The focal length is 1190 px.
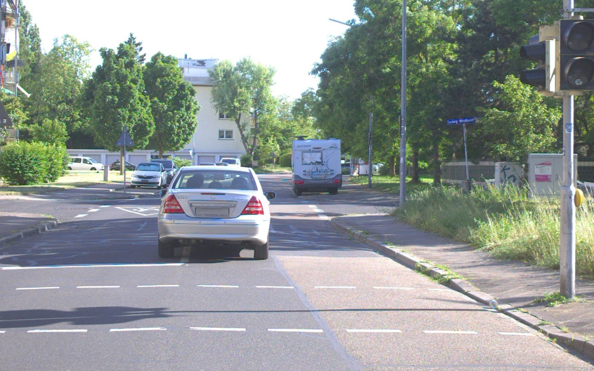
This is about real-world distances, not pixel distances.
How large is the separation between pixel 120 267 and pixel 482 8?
40721mm

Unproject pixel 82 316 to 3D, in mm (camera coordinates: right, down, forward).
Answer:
(-2123, 1288, 11781)

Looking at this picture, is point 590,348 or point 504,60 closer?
point 590,348

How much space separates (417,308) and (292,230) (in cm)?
1462

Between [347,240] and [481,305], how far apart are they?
11.4 m

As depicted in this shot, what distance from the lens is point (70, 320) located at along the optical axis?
1143cm

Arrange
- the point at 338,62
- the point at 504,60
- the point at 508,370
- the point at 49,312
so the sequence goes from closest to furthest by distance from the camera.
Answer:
1. the point at 508,370
2. the point at 49,312
3. the point at 504,60
4. the point at 338,62

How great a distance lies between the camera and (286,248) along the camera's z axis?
2095 centimetres

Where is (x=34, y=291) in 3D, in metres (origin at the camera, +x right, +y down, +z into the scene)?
(-3.08, 1.24, 13.95)

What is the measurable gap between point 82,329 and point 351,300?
3.66 m

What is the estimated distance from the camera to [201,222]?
55.1 ft

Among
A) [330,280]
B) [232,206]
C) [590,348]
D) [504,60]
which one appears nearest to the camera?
[590,348]

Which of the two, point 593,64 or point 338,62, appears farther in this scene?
point 338,62

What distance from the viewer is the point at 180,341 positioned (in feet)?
32.9

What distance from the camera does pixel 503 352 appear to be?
9879mm

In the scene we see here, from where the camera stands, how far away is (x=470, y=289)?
1471 cm

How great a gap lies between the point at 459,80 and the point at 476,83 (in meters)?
2.48

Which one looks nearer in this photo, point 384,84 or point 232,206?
point 232,206

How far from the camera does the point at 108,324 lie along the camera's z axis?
429 inches

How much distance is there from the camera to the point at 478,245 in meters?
21.1

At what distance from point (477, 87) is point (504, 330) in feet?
124

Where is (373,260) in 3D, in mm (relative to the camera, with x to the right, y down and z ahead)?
(1248, 1214, 19426)

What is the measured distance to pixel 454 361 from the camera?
368 inches
